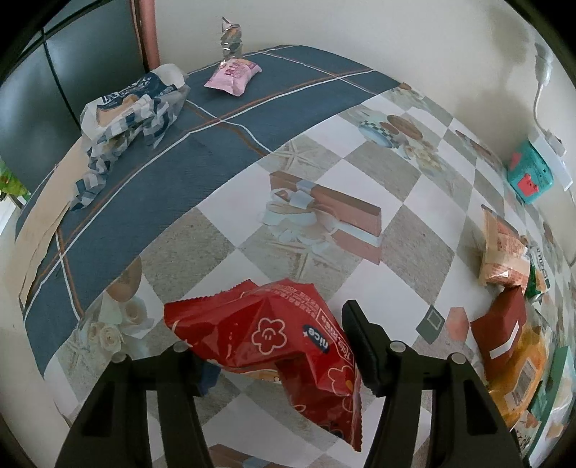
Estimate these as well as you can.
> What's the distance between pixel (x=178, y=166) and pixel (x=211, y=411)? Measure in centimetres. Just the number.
18.7
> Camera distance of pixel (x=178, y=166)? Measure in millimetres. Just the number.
167
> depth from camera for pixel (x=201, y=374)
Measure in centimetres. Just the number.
6.5
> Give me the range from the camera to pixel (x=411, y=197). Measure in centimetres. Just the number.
17.2
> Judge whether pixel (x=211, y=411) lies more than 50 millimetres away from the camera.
Yes
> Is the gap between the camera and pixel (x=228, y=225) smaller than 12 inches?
Yes
